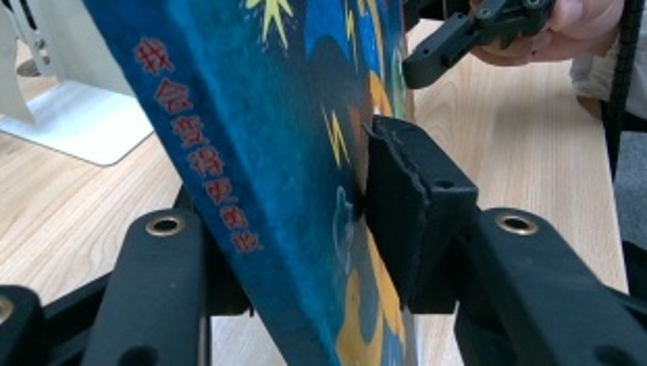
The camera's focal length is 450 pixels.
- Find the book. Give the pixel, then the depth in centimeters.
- [259, 73], 6.2 centimetres
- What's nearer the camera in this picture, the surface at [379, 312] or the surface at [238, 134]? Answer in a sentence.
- Of the two, the surface at [379, 312] and the surface at [238, 134], the one nearest the camera is the surface at [238, 134].
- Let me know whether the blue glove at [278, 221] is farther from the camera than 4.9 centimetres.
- I can't tell, because I don't see any blue glove.
